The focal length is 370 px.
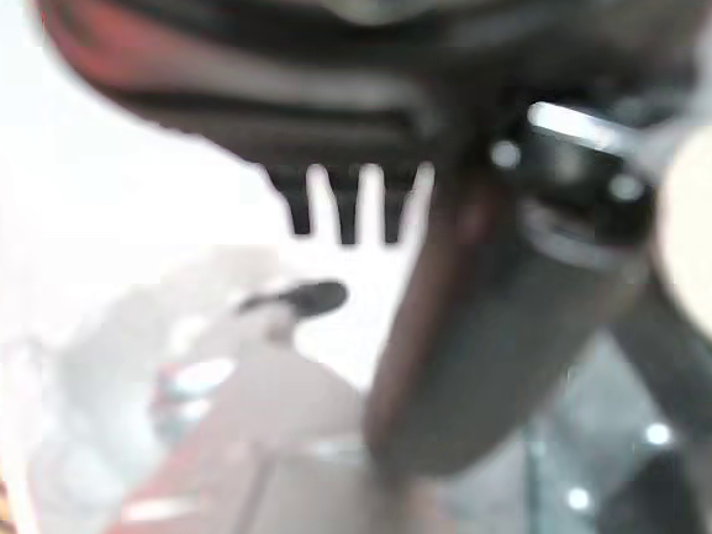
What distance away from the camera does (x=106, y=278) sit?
63.5 centimetres

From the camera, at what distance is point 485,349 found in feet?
0.238

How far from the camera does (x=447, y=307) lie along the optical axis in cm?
7.1

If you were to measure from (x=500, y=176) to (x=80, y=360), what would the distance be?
747 mm

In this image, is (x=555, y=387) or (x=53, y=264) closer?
(x=555, y=387)

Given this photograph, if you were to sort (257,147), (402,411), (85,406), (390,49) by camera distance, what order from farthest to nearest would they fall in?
(85,406) → (402,411) → (257,147) → (390,49)

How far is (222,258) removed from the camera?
630 mm

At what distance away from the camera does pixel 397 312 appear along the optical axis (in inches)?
3.60

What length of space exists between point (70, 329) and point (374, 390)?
0.697 metres

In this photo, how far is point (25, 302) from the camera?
63.7 centimetres

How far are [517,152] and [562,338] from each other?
0.035 meters

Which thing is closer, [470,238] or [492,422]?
[470,238]

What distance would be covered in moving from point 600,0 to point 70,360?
0.775 m

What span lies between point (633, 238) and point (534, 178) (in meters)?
0.018

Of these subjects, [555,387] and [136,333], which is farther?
[136,333]

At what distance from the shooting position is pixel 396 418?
0.349 ft

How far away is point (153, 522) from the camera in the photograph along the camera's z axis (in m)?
0.165

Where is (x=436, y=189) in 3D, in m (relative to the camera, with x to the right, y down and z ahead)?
(0.015, -0.014, 0.069)

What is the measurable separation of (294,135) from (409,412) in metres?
0.076

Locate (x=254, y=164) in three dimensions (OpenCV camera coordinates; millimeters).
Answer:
(-21, -21, 80)

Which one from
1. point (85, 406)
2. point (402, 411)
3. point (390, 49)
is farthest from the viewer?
point (85, 406)

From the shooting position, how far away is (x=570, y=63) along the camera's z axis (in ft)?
0.167

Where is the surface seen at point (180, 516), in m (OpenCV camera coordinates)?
(-0.079, 0.113, 0.170)
